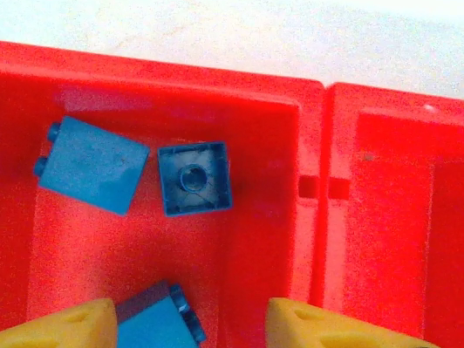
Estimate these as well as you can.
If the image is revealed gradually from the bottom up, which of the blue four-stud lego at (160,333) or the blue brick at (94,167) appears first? the blue four-stud lego
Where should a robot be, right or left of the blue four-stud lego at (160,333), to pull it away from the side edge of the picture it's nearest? right
